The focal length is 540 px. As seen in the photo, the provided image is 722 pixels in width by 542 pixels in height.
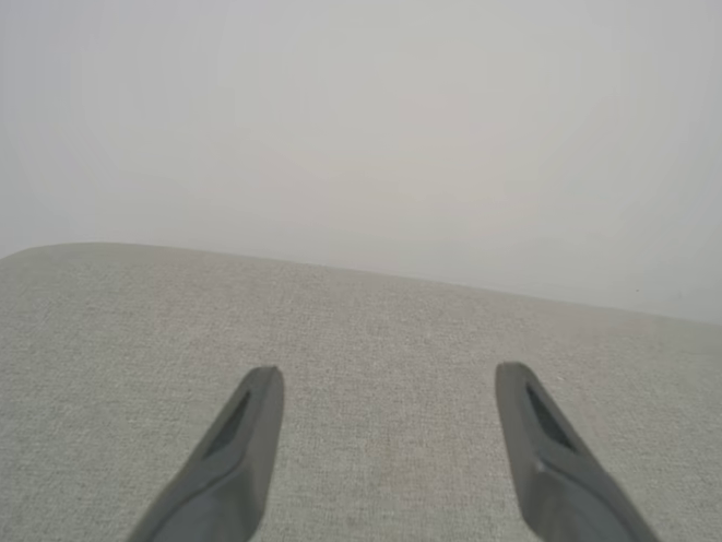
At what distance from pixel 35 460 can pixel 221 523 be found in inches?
9.39

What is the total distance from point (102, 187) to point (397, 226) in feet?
1.23

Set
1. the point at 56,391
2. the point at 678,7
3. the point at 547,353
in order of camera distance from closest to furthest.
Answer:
the point at 56,391
the point at 547,353
the point at 678,7

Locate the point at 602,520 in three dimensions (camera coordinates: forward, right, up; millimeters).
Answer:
(64, 31, -32)

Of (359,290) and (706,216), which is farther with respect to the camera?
(706,216)

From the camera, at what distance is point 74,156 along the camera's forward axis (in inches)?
26.73

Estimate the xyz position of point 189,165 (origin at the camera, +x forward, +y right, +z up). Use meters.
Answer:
(0.677, -0.210, 0.130)

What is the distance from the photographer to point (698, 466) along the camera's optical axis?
29.7 centimetres

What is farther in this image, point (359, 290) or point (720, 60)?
point (720, 60)

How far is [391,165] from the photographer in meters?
0.67

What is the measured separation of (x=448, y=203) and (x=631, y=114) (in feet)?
0.80

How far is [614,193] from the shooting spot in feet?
2.20

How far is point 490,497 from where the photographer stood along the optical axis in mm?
262

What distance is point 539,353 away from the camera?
390mm

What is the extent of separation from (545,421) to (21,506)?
250 mm

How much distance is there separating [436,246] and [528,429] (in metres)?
0.64

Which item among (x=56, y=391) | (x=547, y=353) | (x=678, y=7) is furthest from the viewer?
(x=678, y=7)

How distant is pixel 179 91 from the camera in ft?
2.10

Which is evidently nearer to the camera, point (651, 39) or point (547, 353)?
point (547, 353)

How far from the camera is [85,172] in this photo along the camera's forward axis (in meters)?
0.69

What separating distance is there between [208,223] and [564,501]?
0.68m

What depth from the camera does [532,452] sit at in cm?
7.6

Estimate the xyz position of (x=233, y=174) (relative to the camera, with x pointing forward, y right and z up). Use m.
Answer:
(0.679, -0.157, 0.120)
